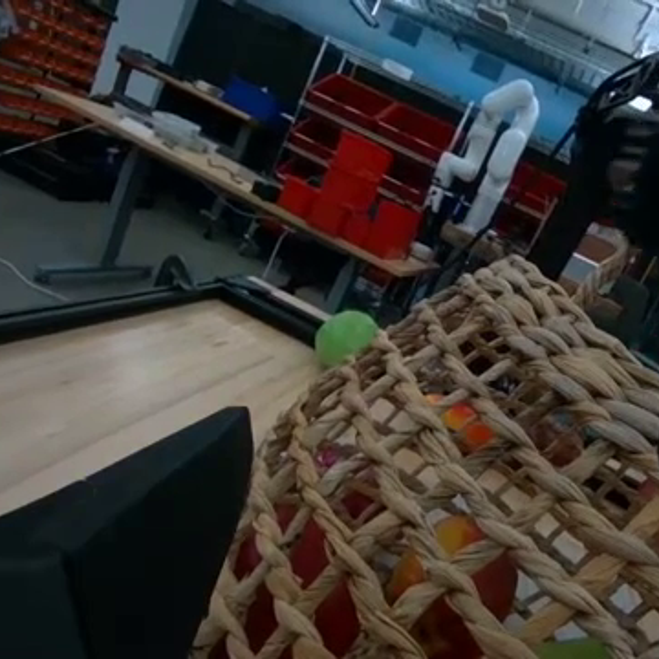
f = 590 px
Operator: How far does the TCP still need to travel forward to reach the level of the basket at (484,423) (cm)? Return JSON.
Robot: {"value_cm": 7.4}
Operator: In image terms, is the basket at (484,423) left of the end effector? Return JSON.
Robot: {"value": false}
